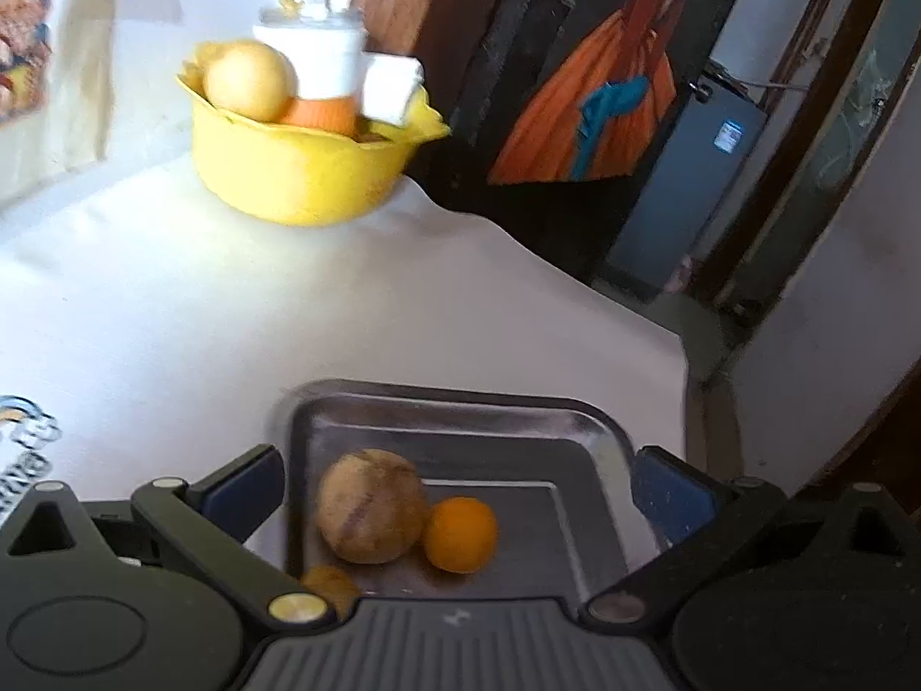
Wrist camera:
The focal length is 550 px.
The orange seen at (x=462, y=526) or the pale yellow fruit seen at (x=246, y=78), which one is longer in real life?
The pale yellow fruit.
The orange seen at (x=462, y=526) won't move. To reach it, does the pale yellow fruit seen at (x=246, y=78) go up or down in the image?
Down.
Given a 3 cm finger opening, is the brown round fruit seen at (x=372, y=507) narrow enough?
No.
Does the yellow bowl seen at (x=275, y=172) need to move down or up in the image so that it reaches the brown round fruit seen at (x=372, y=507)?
Down.
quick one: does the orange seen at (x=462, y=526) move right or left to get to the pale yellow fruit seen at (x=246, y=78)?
Left.
